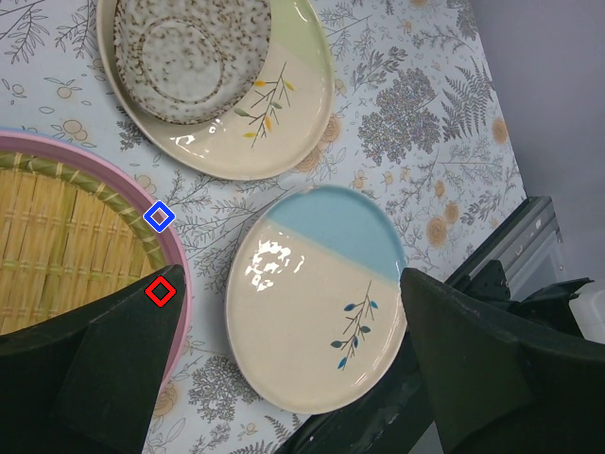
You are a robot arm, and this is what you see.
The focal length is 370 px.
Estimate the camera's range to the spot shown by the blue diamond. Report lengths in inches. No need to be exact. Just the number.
9
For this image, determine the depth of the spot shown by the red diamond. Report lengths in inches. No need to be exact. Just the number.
5
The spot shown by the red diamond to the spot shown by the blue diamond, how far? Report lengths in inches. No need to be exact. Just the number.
5
